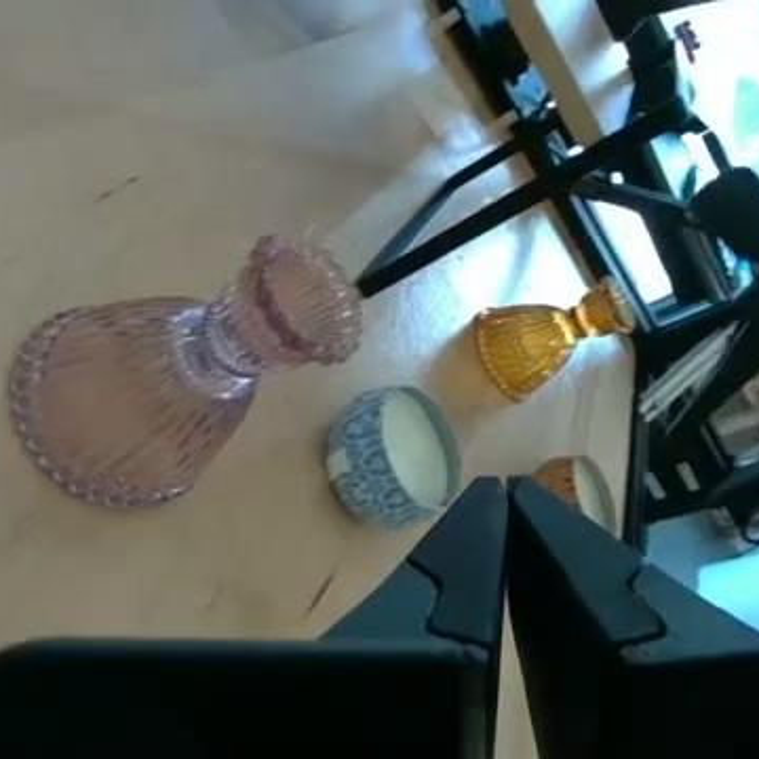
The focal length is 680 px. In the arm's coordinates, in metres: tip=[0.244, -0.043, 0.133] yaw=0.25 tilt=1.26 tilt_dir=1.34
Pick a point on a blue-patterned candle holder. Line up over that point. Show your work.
Blue-patterned candle holder: at (395, 464)
Going straight down, the gripper lands at: (21, 657)
Offset right in the image ≈ 0.100 m
Offset up in the image ≈ 0.093 m
Image right, in the arm's axes = (cos(yaw), sin(yaw)) = (cos(0.25), sin(0.25)) = (0.969, 0.247)
Image up, in the arm's axes = (-sin(yaw), cos(yaw)) = (-0.247, 0.969)
Move = offset right * image right + offset up * image up = 0.100 * (0.969, 0.247) + 0.093 * (-0.247, 0.969) = (0.074, 0.115) m
Target = tip + move = (0.244, -0.043) + (0.074, 0.115) = (0.318, 0.072) m
Length of the move = sqrt(0.074^2 + 0.115^2) = 0.137 m
Lined up to begin with (within 0.02 m)? 0.137 >= 0.02, so no
